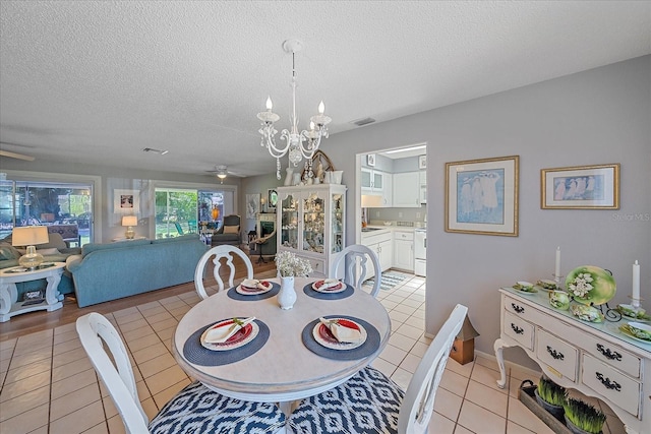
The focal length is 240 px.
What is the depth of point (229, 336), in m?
1.121
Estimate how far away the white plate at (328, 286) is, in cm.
177.6
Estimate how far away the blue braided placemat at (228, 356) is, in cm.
103.0
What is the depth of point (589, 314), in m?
1.389
